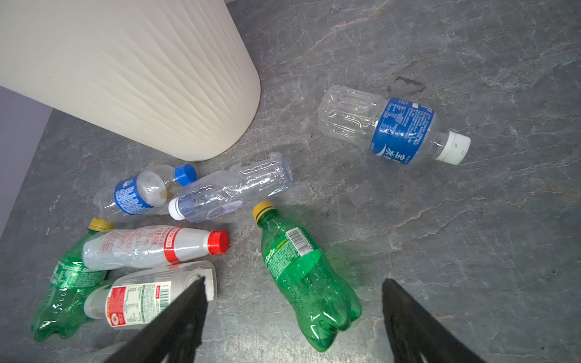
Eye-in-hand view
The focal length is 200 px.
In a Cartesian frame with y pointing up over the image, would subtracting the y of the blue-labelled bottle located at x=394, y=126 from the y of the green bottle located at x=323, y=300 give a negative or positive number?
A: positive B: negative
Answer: B
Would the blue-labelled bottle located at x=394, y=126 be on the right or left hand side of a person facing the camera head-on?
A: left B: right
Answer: A
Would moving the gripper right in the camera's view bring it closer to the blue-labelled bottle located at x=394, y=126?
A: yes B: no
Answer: A
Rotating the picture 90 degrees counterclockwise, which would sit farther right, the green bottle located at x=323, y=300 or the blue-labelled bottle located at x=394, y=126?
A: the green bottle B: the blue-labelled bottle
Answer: A
